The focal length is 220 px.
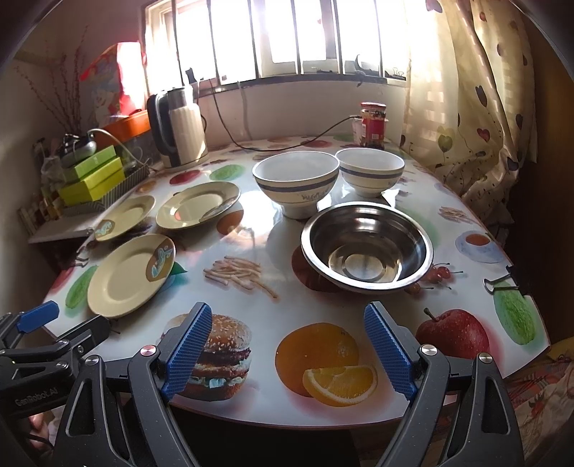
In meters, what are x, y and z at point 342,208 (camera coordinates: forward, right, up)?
(0.243, 0.064, 0.039)

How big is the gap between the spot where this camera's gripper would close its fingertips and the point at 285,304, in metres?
0.07

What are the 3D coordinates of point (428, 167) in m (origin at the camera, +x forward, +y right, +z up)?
(0.540, 0.431, 0.229)

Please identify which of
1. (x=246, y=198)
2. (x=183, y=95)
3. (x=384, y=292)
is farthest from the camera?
(x=183, y=95)

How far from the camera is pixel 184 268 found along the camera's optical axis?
0.24m

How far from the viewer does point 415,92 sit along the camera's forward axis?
45.8 cm

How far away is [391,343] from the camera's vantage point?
7.7 cm

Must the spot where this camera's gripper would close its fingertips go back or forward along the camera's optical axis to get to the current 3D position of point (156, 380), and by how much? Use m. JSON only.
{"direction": "back", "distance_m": 0.072}

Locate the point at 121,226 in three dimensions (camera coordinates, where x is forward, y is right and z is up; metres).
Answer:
(0.333, -0.313, 0.033)

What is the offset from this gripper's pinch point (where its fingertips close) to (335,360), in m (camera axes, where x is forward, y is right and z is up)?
(0.019, 0.036, -0.053)

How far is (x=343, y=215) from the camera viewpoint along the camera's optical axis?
0.24 m

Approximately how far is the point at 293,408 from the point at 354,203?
21.5 cm

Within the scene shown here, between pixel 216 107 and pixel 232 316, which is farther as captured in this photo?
pixel 216 107

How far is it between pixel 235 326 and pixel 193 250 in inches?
5.16

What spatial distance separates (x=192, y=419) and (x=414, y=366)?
164 mm

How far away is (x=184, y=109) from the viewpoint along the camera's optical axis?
0.46 metres

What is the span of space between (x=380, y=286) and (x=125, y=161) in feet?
2.63

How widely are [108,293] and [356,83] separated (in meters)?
0.83

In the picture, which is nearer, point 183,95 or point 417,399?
point 417,399

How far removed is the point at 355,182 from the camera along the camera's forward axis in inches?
11.74

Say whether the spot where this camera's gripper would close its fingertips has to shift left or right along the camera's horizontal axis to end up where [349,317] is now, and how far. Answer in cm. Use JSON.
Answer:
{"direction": "right", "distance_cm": 5.4}

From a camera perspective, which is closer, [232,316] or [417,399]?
[417,399]

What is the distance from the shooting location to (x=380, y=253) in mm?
224

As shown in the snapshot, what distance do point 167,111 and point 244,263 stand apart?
0.49m

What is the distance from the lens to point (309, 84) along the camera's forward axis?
582 millimetres

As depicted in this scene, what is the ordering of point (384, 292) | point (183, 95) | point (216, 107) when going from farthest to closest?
point (216, 107), point (183, 95), point (384, 292)

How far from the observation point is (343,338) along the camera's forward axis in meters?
0.16
